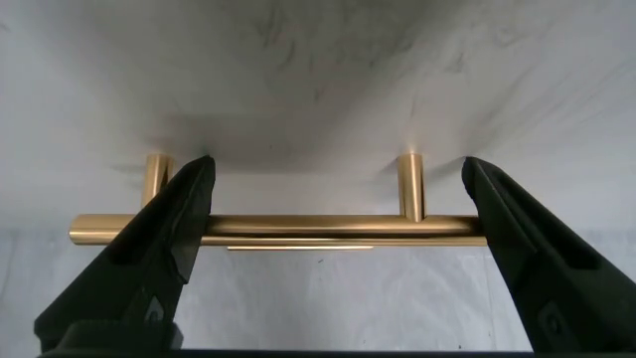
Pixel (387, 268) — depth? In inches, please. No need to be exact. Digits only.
19
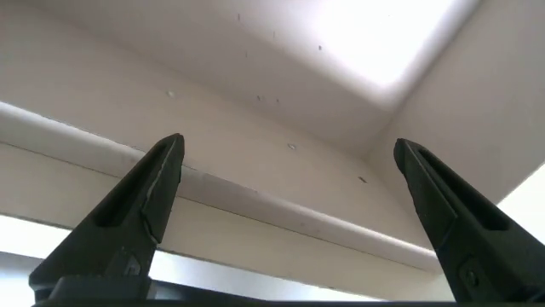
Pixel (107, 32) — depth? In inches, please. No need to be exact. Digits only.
8
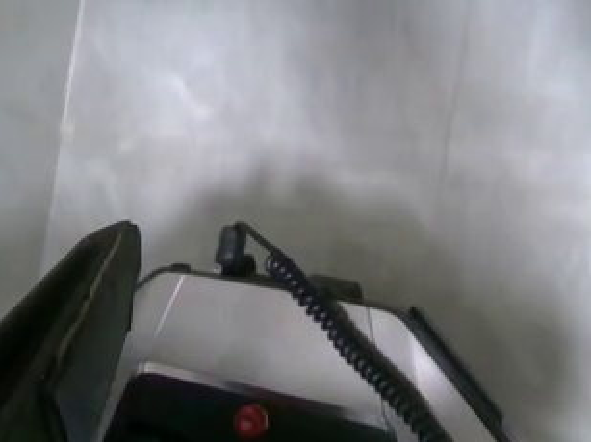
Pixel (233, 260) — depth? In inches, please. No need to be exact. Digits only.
23
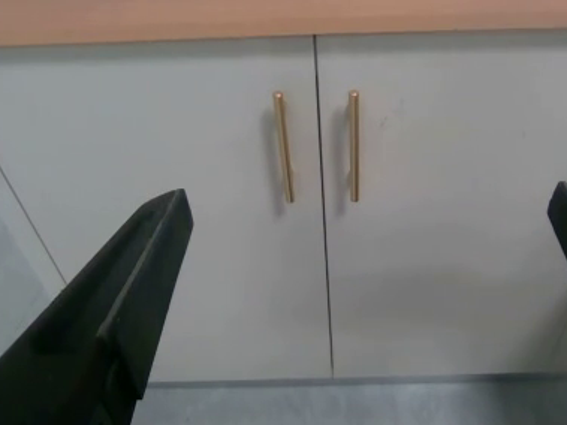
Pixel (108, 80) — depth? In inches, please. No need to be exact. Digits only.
21
